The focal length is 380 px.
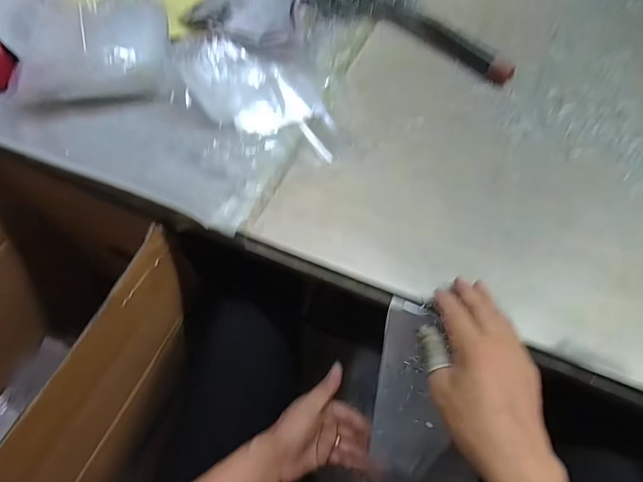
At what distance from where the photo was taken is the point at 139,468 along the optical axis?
0.550 meters

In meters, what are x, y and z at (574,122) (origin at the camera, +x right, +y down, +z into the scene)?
(0.330, -0.155, 0.498)

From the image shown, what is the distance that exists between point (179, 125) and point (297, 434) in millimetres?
384

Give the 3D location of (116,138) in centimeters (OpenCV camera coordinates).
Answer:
(-26.0, -13.0, 48.3)

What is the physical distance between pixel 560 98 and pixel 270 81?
39.7cm

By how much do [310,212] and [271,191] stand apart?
0.054m

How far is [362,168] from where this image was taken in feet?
1.531

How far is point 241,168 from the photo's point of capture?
0.457m

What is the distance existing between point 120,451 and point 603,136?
75.1 centimetres

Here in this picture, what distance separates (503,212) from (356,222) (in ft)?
0.535

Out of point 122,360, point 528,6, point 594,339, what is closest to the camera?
point 594,339

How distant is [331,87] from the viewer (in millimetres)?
531

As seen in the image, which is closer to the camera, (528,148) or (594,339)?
(594,339)

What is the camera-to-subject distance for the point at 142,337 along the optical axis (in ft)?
1.533

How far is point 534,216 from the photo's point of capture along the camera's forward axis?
42.1cm

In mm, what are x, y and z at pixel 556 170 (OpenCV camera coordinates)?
(278, -83, 452)

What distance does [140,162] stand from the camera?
18.24 inches

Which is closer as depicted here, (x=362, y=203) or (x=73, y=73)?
(x=362, y=203)

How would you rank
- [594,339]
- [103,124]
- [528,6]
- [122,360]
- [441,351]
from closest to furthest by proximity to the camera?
[441,351], [594,339], [122,360], [103,124], [528,6]

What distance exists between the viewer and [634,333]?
35.8cm

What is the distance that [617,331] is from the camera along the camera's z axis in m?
0.359

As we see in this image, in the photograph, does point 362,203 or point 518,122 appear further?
point 518,122

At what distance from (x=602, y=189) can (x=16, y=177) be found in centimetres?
82.3
